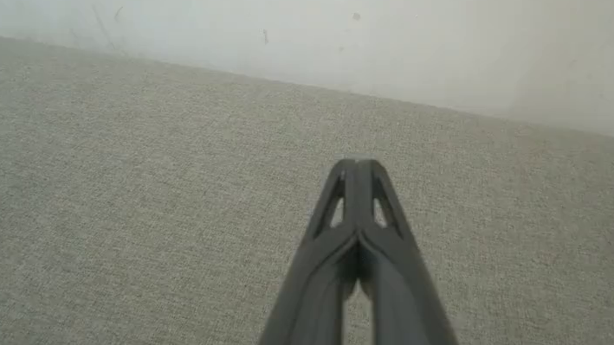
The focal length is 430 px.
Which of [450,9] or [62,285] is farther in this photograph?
[450,9]

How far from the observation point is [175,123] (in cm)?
38.3

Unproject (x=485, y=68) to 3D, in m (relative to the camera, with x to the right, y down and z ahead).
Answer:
(0.219, -0.128, 0.501)

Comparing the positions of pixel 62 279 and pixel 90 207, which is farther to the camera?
pixel 90 207

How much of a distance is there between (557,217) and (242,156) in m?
0.243

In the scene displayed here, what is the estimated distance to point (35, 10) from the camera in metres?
0.665

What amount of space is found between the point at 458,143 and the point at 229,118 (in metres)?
0.208

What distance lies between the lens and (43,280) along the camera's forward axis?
264 mm

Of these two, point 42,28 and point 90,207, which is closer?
point 90,207

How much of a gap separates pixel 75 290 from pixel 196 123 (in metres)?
0.167

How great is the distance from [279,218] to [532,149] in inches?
9.59

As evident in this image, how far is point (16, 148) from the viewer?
35.1cm

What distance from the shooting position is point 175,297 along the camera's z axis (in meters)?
0.255

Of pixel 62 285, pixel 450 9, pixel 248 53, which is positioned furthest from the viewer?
pixel 248 53

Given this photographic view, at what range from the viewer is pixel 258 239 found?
0.284 m

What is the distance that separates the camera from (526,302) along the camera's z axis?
25.1cm

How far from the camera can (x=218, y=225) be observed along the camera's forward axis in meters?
0.293

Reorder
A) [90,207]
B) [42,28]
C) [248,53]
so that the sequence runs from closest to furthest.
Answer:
[90,207] < [248,53] < [42,28]

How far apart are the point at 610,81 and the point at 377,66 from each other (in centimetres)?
28.5

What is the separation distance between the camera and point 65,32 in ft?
2.217

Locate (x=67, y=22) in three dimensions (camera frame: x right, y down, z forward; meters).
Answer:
(-0.361, -0.227, 0.661)

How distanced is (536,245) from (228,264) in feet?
0.663

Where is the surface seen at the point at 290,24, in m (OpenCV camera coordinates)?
(-0.024, -0.193, 0.547)
